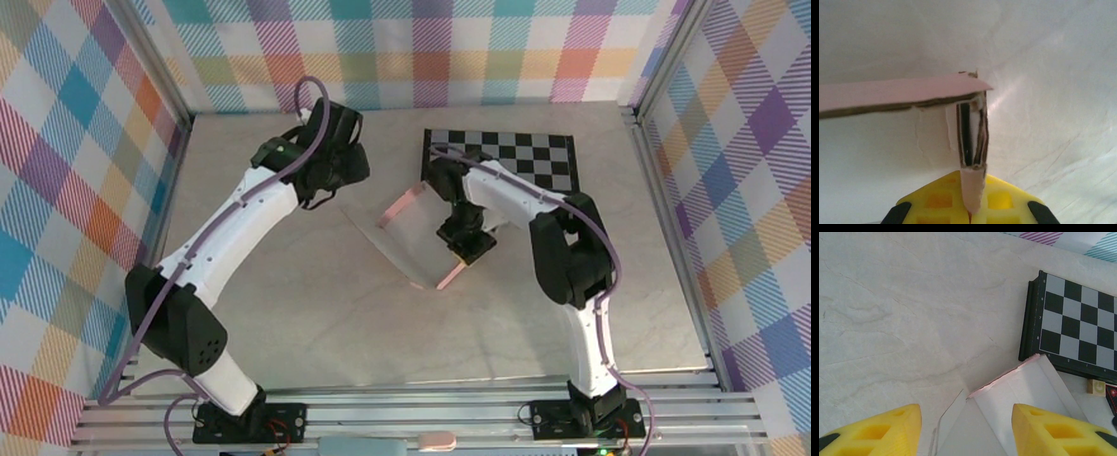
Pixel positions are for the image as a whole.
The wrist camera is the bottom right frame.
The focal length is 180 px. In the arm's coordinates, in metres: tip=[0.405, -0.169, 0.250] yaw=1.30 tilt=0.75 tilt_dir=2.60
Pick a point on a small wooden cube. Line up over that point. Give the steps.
Small wooden cube: at (1097, 386)
Where the gripper would land: (933, 400)
Gap right in the picture: about 0.318 m
Gap up in the picture: about 0.022 m
Picture right, in the arm's axes = (cos(yaw), sin(yaw)) = (cos(1.30), sin(1.30)) = (0.267, 0.964)
Picture up, in the arm's axes = (-sin(yaw), cos(yaw)) = (-0.964, 0.267)
Move = gap right * picture right + gap up * picture up = 0.318 * (0.267, 0.964) + 0.022 * (-0.964, 0.267) = (0.064, 0.312) m
Target = tip + move = (0.405, -0.169) + (0.064, 0.312) = (0.469, 0.143) m
Length of the move = sqrt(0.064^2 + 0.312^2) = 0.318 m
Lined up already (within 0.02 m)? 0.318 >= 0.02, so no
